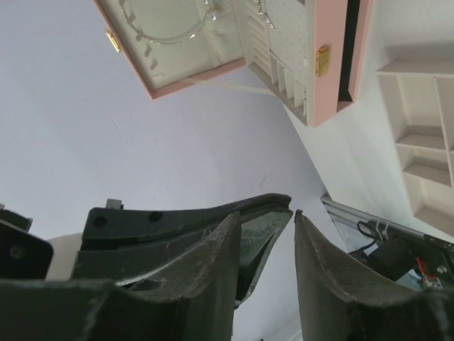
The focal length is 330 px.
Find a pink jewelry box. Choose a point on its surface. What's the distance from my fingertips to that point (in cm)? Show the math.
Where the fingertips would meet: pixel (267, 219), depth ≈ 14.9 cm
Pink jewelry box: pixel (302, 52), depth ≈ 36.6 cm
Forward = object depth - fingertip depth = 36.6 - 14.9 = 21.7 cm
Right of the fingertips ≈ 3.7 cm
Down from the fingertips ≈ -16.2 cm
Straight-line distance = sqrt(forward^2 + right^2 + down^2) = sqrt(21.7^2 + 3.7^2 + (-16.2)^2) = 27.3 cm
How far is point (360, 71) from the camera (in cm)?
42.7
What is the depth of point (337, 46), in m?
0.363
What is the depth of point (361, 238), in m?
0.760
